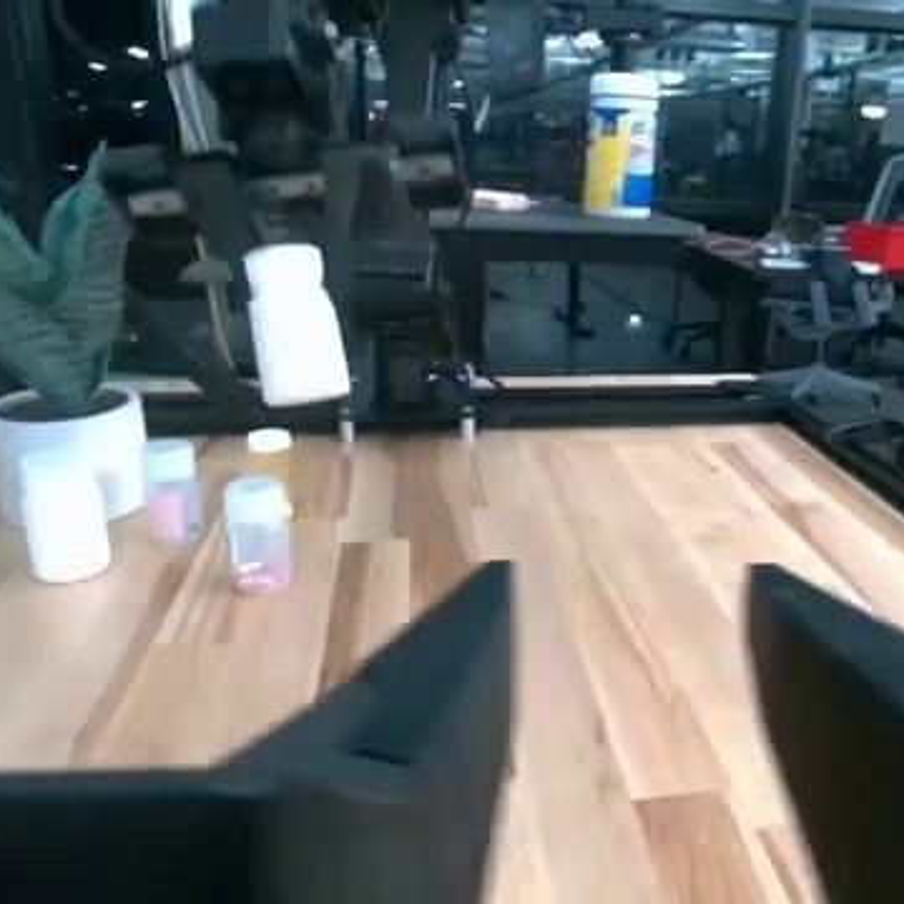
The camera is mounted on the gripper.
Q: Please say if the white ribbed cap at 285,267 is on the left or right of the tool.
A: Left
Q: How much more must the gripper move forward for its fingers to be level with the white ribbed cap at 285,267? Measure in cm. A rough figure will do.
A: 29 cm
